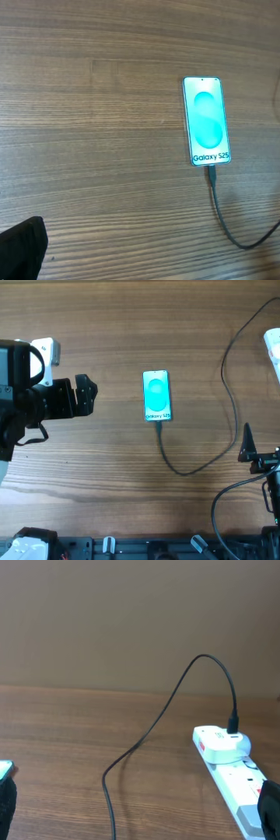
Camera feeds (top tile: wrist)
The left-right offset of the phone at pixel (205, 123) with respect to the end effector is 5.7 cm to the right.
